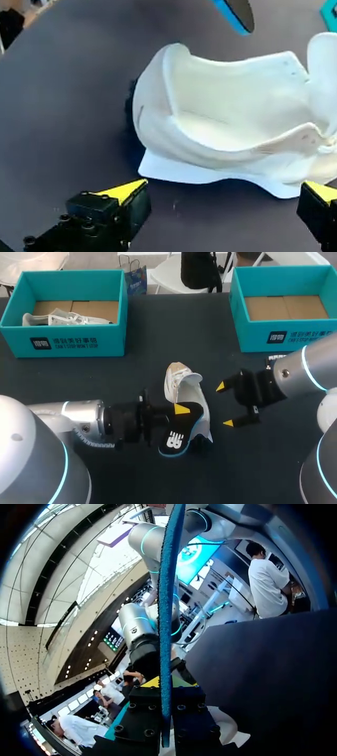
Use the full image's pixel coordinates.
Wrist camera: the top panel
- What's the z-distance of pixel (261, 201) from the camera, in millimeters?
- 203 millimeters.
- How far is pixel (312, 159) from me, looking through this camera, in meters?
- 0.160 meters.
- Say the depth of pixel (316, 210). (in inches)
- 2.9 inches.
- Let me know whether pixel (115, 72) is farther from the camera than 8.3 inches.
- Yes.
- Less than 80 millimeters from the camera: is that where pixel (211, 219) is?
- No.
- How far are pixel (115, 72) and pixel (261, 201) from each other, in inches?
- 9.3 inches.
